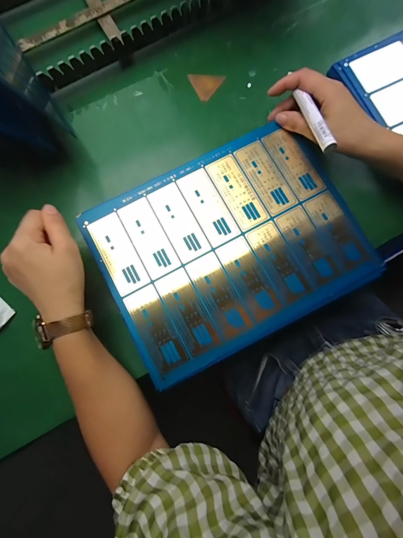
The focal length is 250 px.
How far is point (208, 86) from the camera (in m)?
0.367
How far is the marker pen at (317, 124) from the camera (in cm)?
28.1
